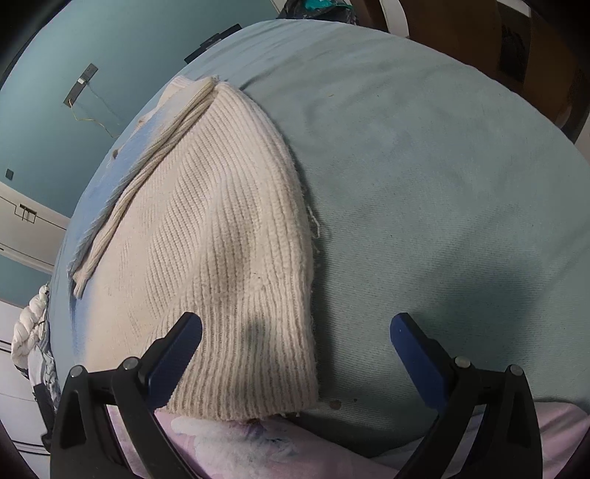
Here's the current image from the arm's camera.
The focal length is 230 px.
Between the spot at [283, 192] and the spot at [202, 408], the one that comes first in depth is the spot at [202, 408].
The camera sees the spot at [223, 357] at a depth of 0.119 m.
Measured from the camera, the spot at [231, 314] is 0.133 m away.
